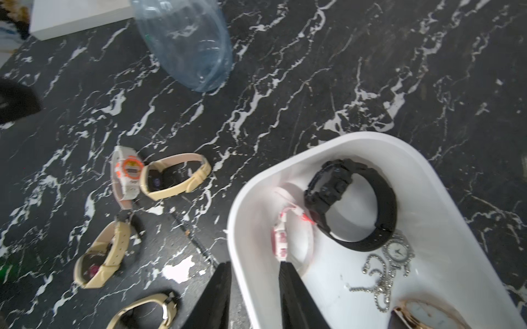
Q: how far are the fingertips from the white storage box near (453, 277)? (in centimeters) A rough figure will do. -> 19 centimetres.
